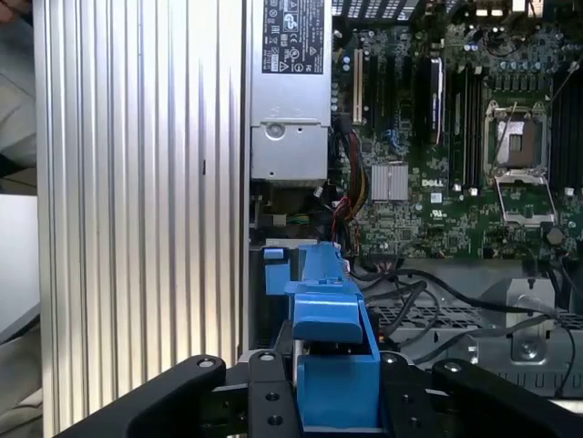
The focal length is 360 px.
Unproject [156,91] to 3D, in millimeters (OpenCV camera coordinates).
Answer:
(-171, -168, 455)

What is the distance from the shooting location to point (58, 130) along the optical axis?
0.46 m

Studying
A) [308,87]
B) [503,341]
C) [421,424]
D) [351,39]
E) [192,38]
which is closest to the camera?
[421,424]

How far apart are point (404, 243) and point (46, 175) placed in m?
0.46

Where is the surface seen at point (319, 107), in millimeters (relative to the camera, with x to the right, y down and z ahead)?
(23, -95, 294)

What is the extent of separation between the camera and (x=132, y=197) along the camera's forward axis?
46.0 centimetres

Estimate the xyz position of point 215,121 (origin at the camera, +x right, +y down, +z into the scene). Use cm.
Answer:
(-9.6, -13.0, 45.9)

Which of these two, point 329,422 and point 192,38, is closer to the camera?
point 329,422

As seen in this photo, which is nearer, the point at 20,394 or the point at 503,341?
the point at 503,341

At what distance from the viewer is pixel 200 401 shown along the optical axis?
0.10 m

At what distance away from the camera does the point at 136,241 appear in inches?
18.19

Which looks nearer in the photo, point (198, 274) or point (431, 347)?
point (431, 347)

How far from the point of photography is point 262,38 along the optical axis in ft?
0.96

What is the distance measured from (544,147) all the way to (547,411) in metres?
0.45

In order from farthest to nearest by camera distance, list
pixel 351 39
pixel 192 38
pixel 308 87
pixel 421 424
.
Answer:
pixel 192 38 > pixel 351 39 > pixel 308 87 > pixel 421 424

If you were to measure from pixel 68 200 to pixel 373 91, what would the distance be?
1.336 ft

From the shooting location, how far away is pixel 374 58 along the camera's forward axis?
1.399 feet

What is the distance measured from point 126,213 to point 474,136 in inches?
17.32

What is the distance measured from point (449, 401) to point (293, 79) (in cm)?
25.8

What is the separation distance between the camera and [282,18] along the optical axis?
293mm

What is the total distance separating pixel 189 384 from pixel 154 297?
1.319ft

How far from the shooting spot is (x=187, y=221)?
46.3 cm

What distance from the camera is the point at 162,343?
467 mm
